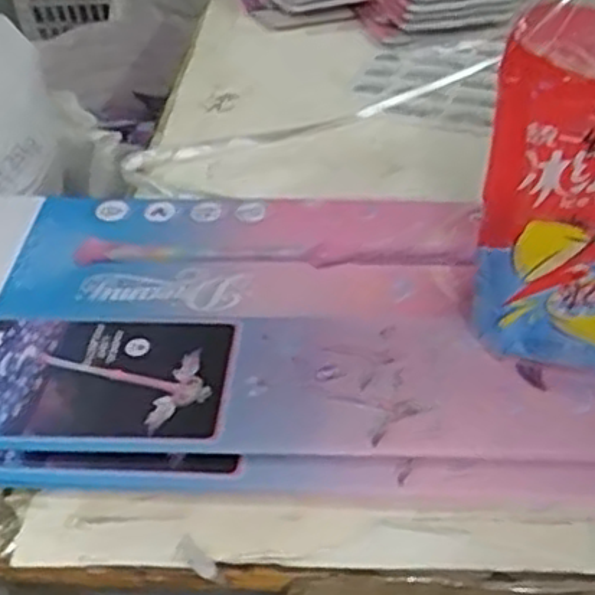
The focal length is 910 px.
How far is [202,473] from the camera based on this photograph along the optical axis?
426mm

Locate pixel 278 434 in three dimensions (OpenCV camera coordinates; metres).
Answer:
(-0.009, 0.065, 0.431)

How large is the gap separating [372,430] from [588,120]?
0.560 feet

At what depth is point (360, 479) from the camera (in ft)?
1.375

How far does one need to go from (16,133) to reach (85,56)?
0.487m

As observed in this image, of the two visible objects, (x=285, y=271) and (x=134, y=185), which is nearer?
(x=285, y=271)

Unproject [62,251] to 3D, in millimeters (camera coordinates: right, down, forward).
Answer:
(-142, -28, 558)

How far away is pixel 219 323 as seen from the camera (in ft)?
1.623

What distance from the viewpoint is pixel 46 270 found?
55.1 cm

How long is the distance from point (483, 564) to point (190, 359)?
0.588 feet

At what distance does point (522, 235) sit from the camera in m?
0.408

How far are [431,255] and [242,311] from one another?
118mm

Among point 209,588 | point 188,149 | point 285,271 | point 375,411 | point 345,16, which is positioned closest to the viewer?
point 209,588

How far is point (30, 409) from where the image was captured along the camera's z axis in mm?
451

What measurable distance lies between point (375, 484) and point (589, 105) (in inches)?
7.54

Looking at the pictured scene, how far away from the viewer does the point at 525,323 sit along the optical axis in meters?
0.435

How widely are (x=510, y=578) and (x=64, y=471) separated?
0.693 ft

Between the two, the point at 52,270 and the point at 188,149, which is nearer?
the point at 52,270

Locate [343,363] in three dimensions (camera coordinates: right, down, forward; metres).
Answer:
(0.024, 0.034, 0.469)

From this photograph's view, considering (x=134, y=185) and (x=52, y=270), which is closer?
(x=52, y=270)

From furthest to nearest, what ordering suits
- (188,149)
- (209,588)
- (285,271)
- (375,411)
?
(188,149) > (285,271) > (375,411) > (209,588)

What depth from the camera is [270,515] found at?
0.416 meters

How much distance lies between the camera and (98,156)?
899 mm
